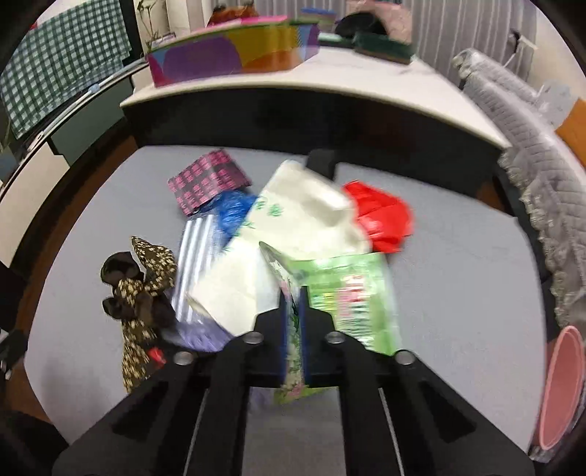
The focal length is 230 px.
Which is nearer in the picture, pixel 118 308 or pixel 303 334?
pixel 303 334

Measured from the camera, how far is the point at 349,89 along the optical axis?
0.191m

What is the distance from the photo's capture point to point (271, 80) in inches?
8.15

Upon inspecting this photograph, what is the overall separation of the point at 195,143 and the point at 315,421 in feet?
1.202

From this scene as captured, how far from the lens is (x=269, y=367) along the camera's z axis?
68mm

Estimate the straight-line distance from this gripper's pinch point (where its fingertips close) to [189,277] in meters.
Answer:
0.086

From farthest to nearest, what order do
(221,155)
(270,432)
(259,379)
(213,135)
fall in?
(213,135) > (221,155) > (270,432) > (259,379)

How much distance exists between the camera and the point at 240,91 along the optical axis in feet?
0.709

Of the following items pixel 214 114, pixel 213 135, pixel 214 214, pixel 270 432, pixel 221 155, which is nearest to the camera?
pixel 270 432

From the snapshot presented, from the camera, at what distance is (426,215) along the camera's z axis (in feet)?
0.717

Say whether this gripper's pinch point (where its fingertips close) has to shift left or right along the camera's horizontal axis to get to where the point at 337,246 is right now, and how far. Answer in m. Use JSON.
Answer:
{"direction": "right", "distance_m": 0.033}

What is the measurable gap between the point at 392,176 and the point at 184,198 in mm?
239

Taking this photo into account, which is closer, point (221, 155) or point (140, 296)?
point (140, 296)

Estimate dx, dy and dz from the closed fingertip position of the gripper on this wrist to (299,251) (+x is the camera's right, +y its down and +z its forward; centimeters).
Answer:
(0.4, -2.9, 3.9)

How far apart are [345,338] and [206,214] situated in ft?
0.521

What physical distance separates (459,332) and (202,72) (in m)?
0.426

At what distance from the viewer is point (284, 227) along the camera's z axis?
0.574 ft

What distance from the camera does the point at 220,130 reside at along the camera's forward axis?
0.269 m

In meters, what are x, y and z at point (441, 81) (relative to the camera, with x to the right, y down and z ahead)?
(0.310, -0.333, 0.300)

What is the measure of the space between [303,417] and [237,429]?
0.383 feet

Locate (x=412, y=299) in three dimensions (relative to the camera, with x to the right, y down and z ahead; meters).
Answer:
(0.103, 0.051, 0.170)

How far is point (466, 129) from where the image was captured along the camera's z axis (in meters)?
0.170

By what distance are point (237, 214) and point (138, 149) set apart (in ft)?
0.990

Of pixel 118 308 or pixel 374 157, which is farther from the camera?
pixel 374 157

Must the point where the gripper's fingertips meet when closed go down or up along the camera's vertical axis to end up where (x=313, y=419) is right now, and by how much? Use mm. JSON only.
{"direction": "down", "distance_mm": 91}

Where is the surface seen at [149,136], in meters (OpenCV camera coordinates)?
(-0.248, -0.181, 0.301)

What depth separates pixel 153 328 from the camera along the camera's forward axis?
139 millimetres
